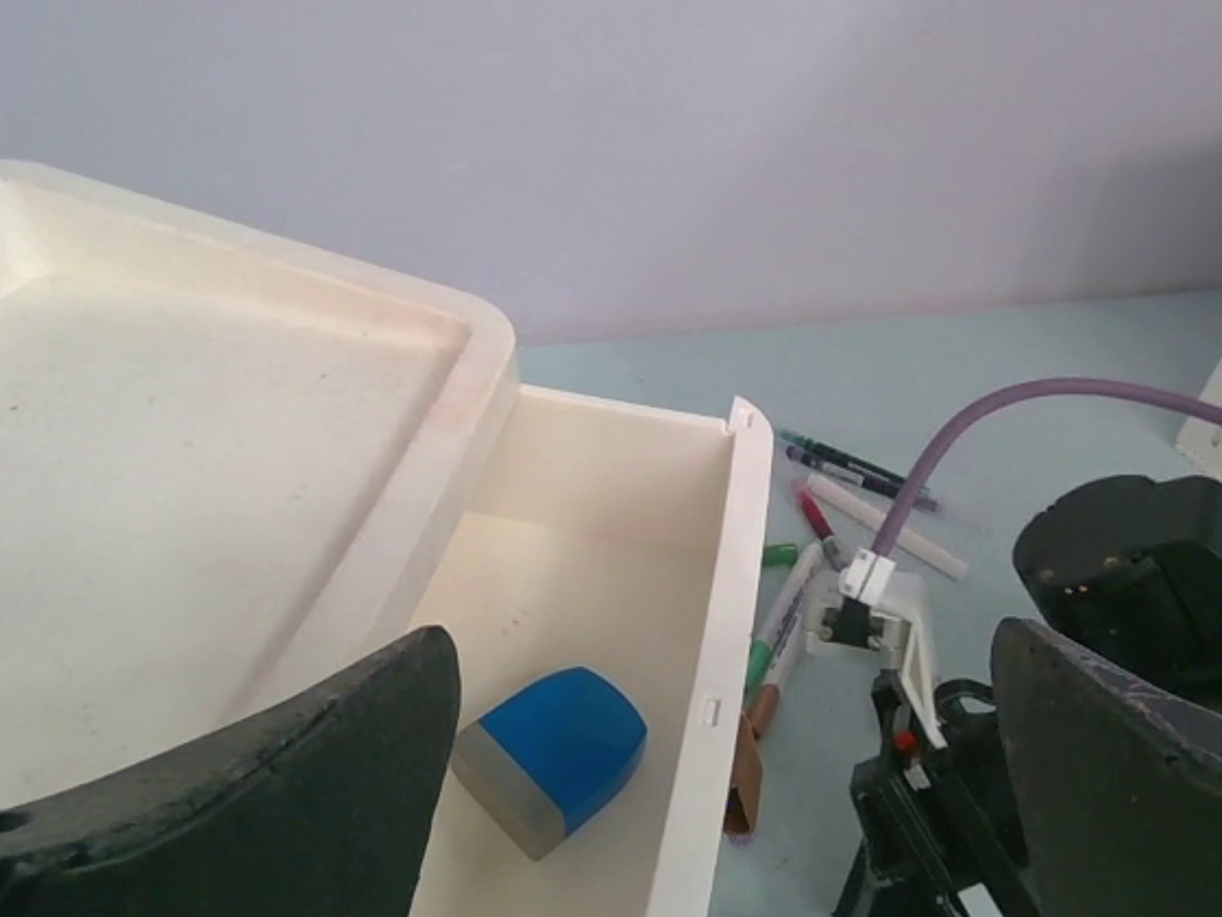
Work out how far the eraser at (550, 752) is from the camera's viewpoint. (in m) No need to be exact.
I'd say 0.29 m.
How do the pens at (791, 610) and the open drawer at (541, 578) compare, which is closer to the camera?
The closer one is the open drawer.
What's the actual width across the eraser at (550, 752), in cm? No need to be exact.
Just about 6 cm.
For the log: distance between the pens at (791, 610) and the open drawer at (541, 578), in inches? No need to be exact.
9 in or so.
